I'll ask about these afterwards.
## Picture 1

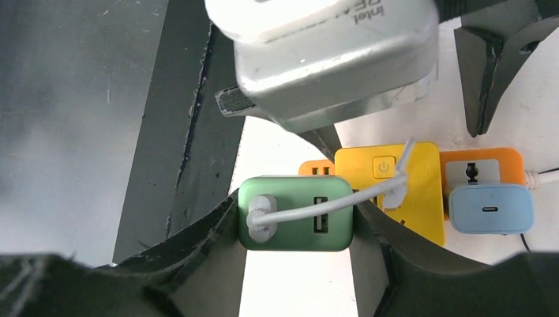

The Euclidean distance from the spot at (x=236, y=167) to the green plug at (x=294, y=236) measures 21.9 centimeters.
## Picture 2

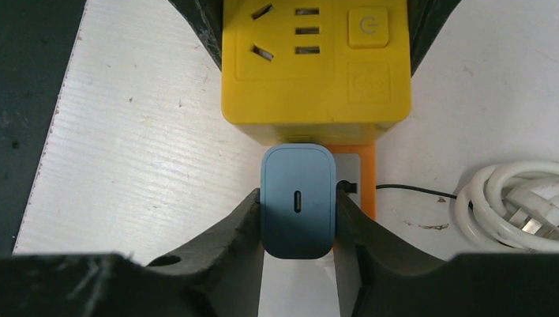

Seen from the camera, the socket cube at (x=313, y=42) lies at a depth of 10.4 centimeters.
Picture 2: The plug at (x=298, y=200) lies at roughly 13.1 centimeters from the camera.
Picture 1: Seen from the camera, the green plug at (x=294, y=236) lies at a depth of 12.0 centimeters.
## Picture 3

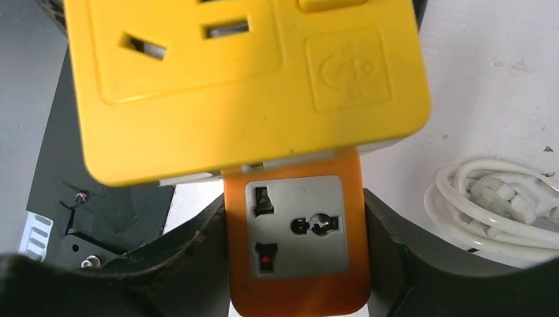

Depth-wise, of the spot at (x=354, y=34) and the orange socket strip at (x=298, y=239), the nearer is the spot at (x=354, y=34).
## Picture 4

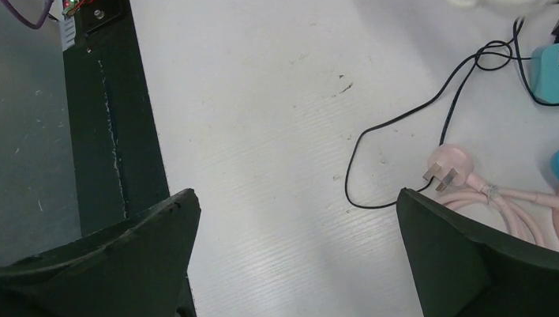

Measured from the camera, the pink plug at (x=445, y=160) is 28.5 centimeters away.
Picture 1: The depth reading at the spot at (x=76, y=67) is 43.3 centimeters.
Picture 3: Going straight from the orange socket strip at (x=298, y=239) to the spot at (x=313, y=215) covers 1.0 centimeters.
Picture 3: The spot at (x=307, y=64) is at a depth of 6.8 centimeters.
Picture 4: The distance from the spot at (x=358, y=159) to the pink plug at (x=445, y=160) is 8.3 centimeters.
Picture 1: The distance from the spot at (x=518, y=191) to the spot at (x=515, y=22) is 9.7 centimeters.
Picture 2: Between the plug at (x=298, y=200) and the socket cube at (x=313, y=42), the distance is 5.8 centimeters.
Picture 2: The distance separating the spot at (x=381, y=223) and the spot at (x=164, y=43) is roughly 16.4 centimeters.
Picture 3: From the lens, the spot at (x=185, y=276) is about 8.0 centimeters away.
